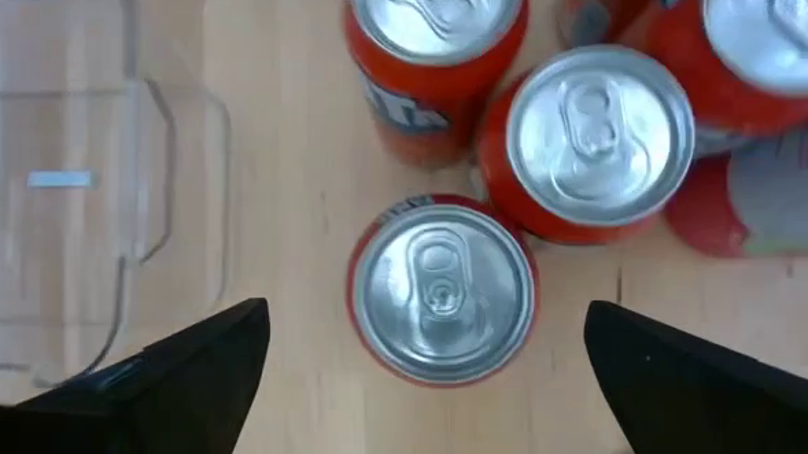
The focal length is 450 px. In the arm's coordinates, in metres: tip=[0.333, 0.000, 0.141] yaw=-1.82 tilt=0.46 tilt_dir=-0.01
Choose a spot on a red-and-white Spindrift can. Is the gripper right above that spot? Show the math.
Red-and-white Spindrift can: pixel (441, 266)
Going straight down, the gripper lands at: (416, 316)
Gap right in the picture ≈ 0.008 m
Gap up in the picture ≈ 0.014 m
Picture right, in the arm's axes = (cos(yaw), sin(yaw)) = (cos(-1.82), sin(-1.82)) = (-0.247, -0.969)
Picture up, in the arm's axes = (-sin(yaw), cos(yaw)) = (0.969, -0.247)
Move = gap right × picture right + gap up × picture up = 0.008 × (-0.247, -0.969) + 0.014 × (0.969, -0.247) = (0.012, -0.011) m
Goal = tip + move = (0.333, 0.000) + (0.012, -0.011) = (0.345, -0.011) m
Distance to move = √(0.012² + (-0.011)²) = 0.016 m
Lined up (within 0.02 m)? 0.016 < 0.02, so yes
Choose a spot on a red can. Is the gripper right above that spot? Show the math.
Red can: pixel (434, 43)
Going straight down, the gripper lands at: (416, 316)
Gap right in the picture ≈ 0.007 m
Gap up in the picture ≈ 0.085 m
Picture right, in the arm's axes = (cos(yaw), sin(yaw)) = (cos(-1.82), sin(-1.82)) = (-0.247, -0.969)
Picture up, in the arm's axes = (-sin(yaw), cos(yaw)) = (0.969, -0.247)
Move = gap right × picture right + gap up × picture up = 0.007 × (-0.247, -0.969) + 0.085 × (0.969, -0.247) = (0.081, -0.028) m
Goal = tip + move = (0.333, 0.000) + (0.081, -0.028) = (0.414, -0.028) m
Distance to move = √(0.081² + (-0.028)²) = 0.086 m
Lined up (within 0.02 m)? 0.086 ≥ 0.02, so no
